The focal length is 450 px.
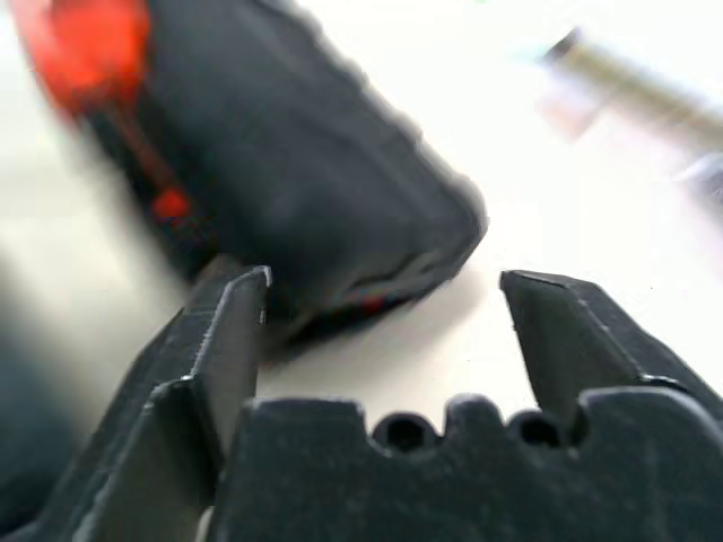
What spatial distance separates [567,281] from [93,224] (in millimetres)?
199

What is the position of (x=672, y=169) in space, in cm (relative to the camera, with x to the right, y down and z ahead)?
(30.1, -9.2, 42.2)

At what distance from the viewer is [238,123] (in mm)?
149

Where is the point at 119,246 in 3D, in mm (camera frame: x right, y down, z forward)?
(-106, -9, 200)

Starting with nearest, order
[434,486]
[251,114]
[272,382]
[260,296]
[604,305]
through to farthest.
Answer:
[434,486], [604,305], [260,296], [251,114], [272,382]

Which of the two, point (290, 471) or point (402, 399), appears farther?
point (402, 399)

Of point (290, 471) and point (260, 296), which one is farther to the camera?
point (260, 296)

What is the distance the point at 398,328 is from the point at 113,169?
14.3 cm

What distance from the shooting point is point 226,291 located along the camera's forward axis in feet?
0.272

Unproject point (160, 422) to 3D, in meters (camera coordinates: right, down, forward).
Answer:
(-0.029, 0.023, 0.067)

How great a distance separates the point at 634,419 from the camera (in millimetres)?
61

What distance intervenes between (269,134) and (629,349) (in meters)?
0.123

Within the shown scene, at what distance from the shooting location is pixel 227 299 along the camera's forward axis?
0.262ft

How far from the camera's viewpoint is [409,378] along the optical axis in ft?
0.689

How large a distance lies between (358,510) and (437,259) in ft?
0.499

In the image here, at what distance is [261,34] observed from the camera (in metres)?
0.175

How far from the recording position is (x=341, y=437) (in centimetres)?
5.8

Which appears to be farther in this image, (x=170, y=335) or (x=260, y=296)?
(x=260, y=296)

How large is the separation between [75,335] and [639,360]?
18.6 centimetres

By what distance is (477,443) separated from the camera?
0.190 feet

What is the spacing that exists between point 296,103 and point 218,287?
100 mm

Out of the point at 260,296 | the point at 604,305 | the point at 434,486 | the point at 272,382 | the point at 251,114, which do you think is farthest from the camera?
the point at 272,382

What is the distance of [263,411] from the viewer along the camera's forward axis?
0.062m
